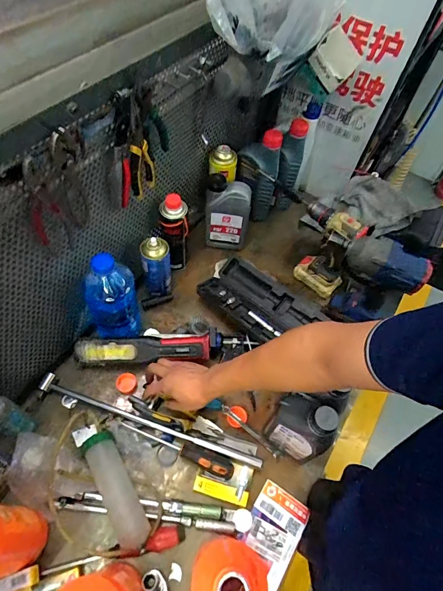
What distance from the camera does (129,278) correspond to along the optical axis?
695 mm

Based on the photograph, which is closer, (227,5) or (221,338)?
(227,5)

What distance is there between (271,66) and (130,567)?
95.0 cm

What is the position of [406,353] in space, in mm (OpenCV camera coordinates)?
(174, 54, 329)

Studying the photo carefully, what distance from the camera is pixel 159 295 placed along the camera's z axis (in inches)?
34.28

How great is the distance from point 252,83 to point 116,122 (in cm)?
33.4

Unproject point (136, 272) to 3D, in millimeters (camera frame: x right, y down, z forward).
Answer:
(-196, -53, 806)

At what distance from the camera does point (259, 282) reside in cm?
86.4

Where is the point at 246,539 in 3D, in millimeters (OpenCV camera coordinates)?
(45, 442, 634)

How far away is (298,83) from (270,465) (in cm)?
84.5

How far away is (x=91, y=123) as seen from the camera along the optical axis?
0.52 metres

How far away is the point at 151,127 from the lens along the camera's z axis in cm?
63.0

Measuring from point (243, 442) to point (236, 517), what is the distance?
0.13 m

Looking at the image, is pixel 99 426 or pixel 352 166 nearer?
pixel 99 426

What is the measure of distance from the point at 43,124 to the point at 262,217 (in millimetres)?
661

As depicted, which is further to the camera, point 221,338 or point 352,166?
point 352,166

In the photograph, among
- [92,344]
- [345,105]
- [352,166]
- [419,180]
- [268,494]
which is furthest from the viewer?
[419,180]

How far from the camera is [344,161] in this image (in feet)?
3.33

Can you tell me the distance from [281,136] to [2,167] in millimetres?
631

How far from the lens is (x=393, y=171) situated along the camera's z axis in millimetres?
2036

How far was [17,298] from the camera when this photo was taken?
0.60 m

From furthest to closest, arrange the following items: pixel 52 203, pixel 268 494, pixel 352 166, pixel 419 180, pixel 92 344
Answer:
1. pixel 419 180
2. pixel 352 166
3. pixel 92 344
4. pixel 268 494
5. pixel 52 203

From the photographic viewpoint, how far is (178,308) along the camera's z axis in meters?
0.88
